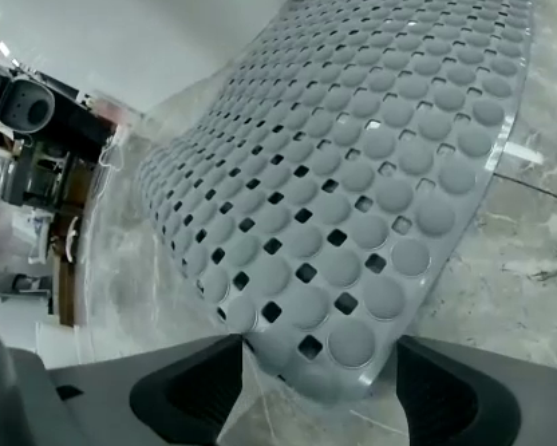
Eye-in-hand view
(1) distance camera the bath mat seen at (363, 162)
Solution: 4.9 inches.
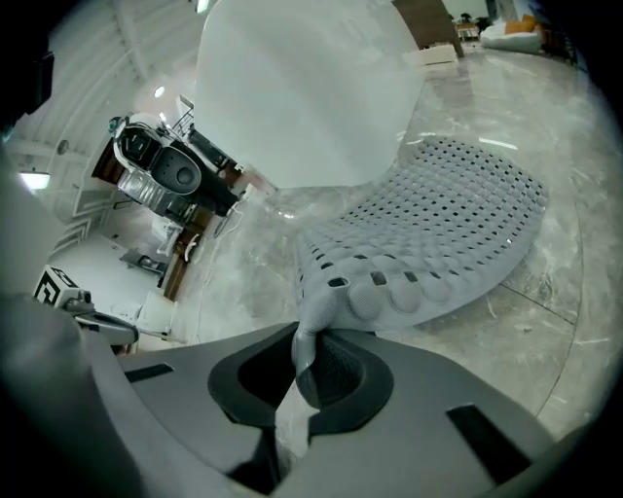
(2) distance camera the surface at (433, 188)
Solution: 9.4 inches.
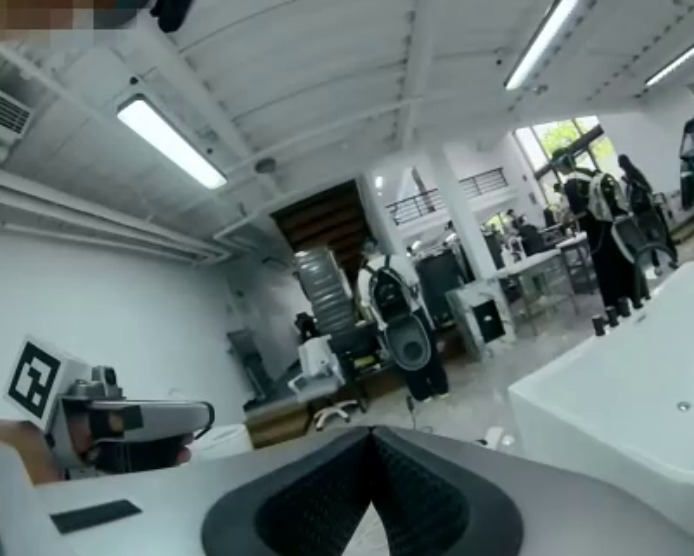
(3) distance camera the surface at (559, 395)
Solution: 24.9 inches.
